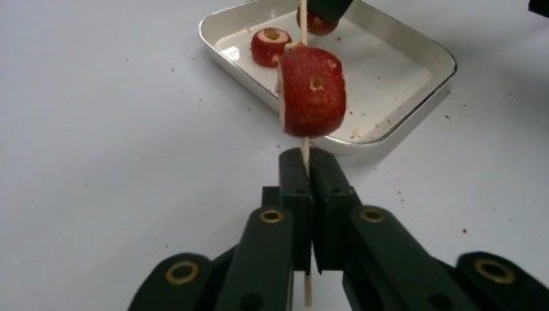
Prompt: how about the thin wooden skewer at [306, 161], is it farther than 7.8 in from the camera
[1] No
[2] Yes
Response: [1]

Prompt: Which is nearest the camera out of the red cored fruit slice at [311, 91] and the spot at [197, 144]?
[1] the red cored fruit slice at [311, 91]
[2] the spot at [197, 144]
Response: [1]

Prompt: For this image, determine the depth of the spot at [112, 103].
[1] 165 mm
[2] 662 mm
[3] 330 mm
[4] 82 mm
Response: [1]

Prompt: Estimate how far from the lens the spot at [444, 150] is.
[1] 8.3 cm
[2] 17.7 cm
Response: [2]

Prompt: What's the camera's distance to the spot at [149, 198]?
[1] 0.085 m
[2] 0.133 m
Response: [2]

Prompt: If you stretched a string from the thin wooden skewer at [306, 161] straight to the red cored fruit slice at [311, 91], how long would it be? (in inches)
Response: 1.0 in

